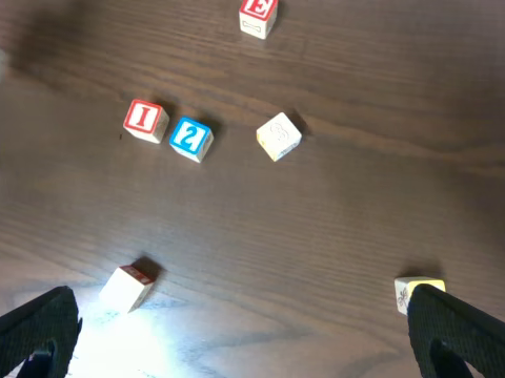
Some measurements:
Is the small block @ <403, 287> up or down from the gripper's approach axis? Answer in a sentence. In the gripper frame, pointing straight at the small block @ <403, 287> requires the gripper to move down.
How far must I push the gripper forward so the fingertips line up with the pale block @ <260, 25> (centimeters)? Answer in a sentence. Depth-wise, along the approach, the pale block @ <260, 25> lies in front of the fingers by 30.5 cm.
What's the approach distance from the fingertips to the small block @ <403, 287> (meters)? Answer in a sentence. The approach depth from the fingertips to the small block @ <403, 287> is about 0.160 m.
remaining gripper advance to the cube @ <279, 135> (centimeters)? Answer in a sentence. Along the gripper's pointing direction, the cube @ <279, 135> lies ahead of the fingertips by 23.1 cm.
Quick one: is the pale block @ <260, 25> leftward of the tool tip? No.
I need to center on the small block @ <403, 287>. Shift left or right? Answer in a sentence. The small block @ <403, 287> is positioned to the gripper's right.
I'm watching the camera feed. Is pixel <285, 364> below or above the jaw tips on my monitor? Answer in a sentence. In the photo, pixel <285, 364> is below the jaw tips.
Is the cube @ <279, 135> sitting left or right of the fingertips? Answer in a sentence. To line up with the cube @ <279, 135>, the gripper must shift right.
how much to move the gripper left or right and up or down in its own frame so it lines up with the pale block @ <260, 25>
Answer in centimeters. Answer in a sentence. The sideways and vertical offset from the gripper's axis to the pale block @ <260, 25> is 2.0 cm right and 7.7 cm up.
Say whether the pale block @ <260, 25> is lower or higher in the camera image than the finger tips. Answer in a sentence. The pale block @ <260, 25> is higher in the camera image.
